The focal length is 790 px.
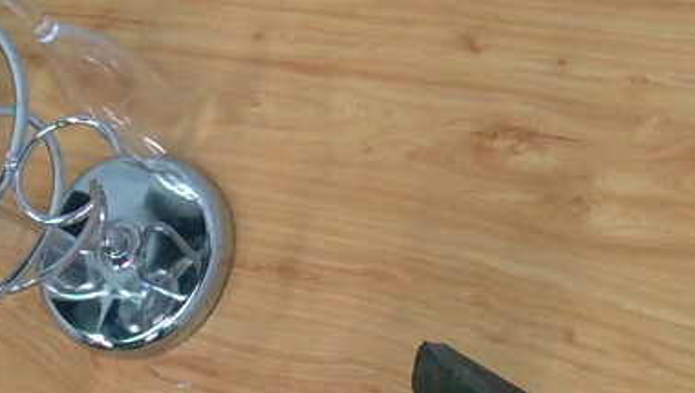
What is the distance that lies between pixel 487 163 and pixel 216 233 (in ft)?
0.575

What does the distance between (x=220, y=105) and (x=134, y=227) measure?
0.110 metres

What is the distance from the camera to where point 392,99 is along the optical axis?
1.755ft

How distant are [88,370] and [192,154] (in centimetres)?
16.9

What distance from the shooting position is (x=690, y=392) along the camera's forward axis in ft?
1.445

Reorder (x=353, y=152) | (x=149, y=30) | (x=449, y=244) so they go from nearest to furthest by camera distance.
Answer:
(x=449, y=244), (x=353, y=152), (x=149, y=30)

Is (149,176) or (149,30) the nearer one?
(149,176)

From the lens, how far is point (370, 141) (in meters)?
0.529

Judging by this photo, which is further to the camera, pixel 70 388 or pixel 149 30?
pixel 149 30

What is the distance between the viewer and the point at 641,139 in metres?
0.491

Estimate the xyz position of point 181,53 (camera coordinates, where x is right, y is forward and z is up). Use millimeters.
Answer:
(-125, 586, 107)

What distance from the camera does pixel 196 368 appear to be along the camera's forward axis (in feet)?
1.649

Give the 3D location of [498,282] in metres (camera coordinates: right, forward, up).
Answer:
(0.086, 0.480, -0.051)

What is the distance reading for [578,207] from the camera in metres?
0.485

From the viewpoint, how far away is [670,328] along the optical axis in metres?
0.453

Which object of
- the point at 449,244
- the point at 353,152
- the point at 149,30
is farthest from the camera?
the point at 149,30

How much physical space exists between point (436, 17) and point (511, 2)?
1.85 inches

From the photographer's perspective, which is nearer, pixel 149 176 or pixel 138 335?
pixel 138 335

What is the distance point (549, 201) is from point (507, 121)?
0.190 ft

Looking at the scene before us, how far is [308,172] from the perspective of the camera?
1.743 feet

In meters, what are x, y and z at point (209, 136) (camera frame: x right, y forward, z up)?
(-0.100, 0.558, 0.043)

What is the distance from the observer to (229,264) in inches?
20.43

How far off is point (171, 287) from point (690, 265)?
30.4 centimetres
